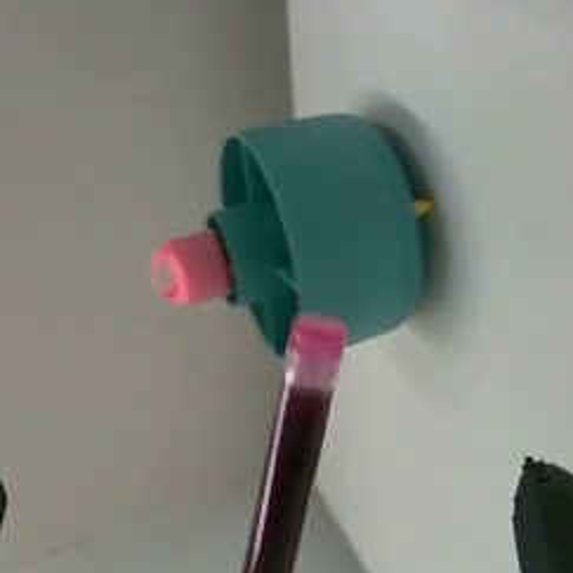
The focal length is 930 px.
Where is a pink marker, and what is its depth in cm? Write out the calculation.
Location: (178, 267)
Edges: (181, 236), (198, 303)
Apparent span = √((198 - 181)² + (303 - 236)²) = 69 px
True span ≈ 4.1 cm
Distance = focal length · true span / apparent span = 930 · 4.1 / 69 = 55.3 cm
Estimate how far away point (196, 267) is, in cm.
55.8
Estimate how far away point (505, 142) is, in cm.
45.5
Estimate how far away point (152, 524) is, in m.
1.06
